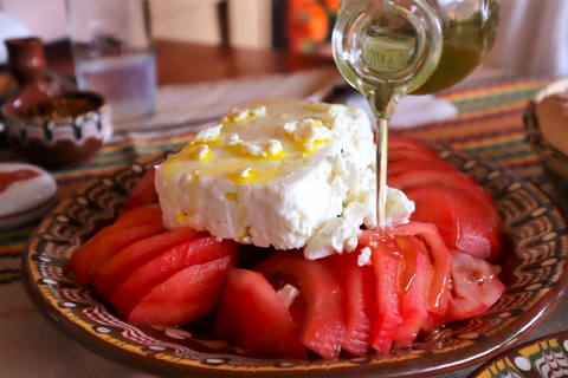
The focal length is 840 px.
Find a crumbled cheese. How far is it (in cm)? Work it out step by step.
Location: (279, 180)
Edges: (156, 184), (402, 194)
Span in pixels = √((402 − 156)² + (194 − 184)²) = 246 px
Real span ≈ 11.7 cm
Distance from the camera = focal length × real span ÷ span in pixels = 840 × 11.7 ÷ 246 = 40.0 cm
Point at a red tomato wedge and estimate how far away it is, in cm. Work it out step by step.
Location: (168, 269)
Edges: (110, 301), (231, 240)
Span in pixels = √((231 − 110)² + (301 − 240)²) = 136 px
Real span ≈ 6.4 cm
Distance from the camera = focal length × real span ÷ span in pixels = 840 × 6.4 ÷ 136 = 39.5 cm
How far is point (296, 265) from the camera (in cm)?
38.9
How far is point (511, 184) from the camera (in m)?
0.476
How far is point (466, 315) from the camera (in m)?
0.387
